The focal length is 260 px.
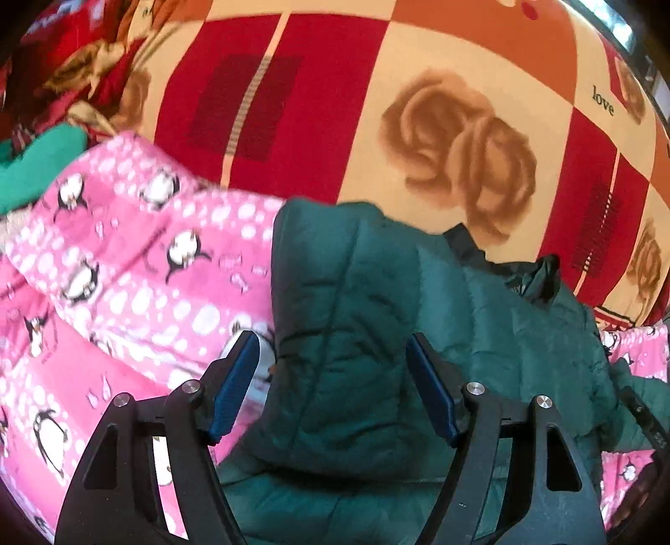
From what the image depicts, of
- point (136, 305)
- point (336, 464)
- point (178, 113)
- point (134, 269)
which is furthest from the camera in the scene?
point (178, 113)

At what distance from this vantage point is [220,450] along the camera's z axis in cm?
11.8

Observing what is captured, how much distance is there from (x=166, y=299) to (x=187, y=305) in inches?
0.76

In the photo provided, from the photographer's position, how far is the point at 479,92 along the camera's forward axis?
197mm

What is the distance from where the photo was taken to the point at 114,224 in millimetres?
197

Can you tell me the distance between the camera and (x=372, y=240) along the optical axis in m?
0.175

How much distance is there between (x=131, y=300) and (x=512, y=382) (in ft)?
0.955

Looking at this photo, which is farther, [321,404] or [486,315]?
[486,315]

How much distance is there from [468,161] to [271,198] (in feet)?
0.715

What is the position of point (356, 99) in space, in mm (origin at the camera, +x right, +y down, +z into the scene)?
(26, -185, 228)

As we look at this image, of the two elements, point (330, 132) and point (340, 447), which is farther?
point (330, 132)

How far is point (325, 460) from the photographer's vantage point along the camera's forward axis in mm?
98

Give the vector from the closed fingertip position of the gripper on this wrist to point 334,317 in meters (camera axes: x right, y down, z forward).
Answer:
(0.002, -0.013, 0.001)

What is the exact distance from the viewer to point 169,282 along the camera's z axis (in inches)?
6.98

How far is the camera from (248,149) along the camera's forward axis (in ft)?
0.839

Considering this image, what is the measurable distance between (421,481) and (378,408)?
6.0 centimetres

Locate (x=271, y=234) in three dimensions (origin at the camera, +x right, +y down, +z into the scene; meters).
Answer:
(-0.055, -0.036, 0.229)

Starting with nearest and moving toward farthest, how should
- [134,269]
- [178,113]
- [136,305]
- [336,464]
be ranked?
[336,464], [136,305], [134,269], [178,113]

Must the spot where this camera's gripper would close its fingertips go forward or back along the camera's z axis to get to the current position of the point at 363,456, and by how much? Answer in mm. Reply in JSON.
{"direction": "back", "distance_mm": 30}

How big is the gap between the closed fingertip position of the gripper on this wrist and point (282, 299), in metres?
0.035

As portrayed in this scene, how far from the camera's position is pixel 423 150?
0.235m

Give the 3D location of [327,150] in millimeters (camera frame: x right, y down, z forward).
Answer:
(-5, -131, 249)

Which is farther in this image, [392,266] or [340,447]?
[392,266]

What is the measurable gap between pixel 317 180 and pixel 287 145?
0.053 meters

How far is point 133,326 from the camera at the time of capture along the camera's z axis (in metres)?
0.148

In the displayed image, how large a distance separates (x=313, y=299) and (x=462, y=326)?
0.101m

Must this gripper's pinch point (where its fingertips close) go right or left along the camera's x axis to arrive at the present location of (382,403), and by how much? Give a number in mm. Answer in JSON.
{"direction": "right", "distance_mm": 25}
